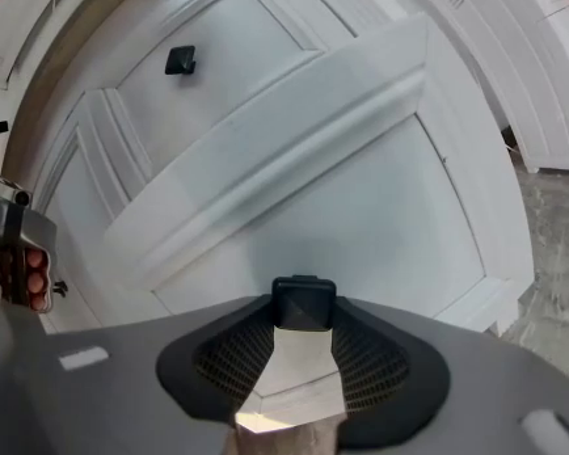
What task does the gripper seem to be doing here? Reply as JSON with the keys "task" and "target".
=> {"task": "approaching or operating a piece of furniture", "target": "white panelled door or drawer front"}
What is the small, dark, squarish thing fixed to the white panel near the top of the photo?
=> A knob
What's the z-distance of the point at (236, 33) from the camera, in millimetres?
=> 144
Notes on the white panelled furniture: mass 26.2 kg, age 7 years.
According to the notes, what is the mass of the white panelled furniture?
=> The white panelled furniture has a mass of 26.2 kg.
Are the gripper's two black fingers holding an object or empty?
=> Empty
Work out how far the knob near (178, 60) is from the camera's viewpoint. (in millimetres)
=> 141
